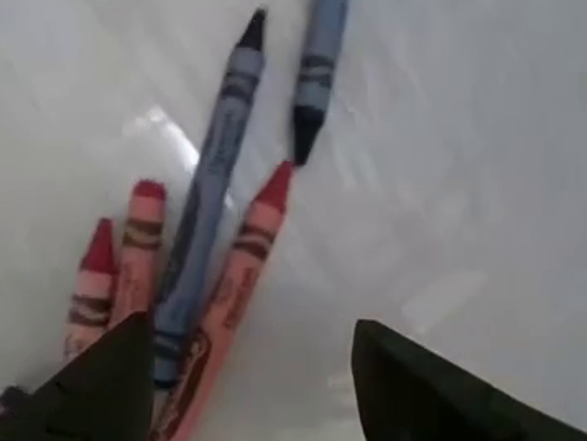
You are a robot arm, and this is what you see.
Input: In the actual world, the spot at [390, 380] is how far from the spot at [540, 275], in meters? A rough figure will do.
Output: Around 0.07 meters.
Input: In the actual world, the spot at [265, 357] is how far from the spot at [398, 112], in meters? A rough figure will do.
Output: Around 0.07 meters.
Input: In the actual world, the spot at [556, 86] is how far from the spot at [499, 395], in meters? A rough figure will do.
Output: Around 0.09 meters.
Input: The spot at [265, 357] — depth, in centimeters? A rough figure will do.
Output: About 12 centimeters.
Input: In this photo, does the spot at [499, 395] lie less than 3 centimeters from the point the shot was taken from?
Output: No.
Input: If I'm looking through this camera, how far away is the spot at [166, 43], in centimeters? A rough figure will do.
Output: Maybe 12 centimeters.
